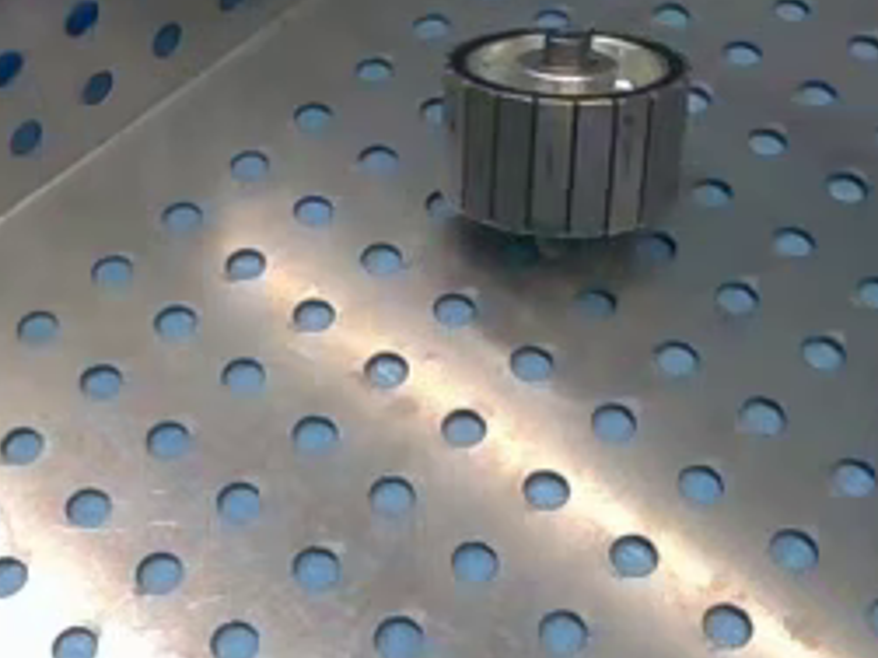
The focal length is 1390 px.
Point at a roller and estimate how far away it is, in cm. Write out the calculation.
Location: (568, 131)
Edge pixels: (449, 136), (683, 136)
Span in the image = 683 - 449 = 234 px
Actual span ≈ 3.6 cm
Depth = focal length * actual span / span in the image = 1390 * 3.6 / 234 = 21.4 cm
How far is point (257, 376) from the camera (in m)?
0.221
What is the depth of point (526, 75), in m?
0.213
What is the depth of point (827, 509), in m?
0.203
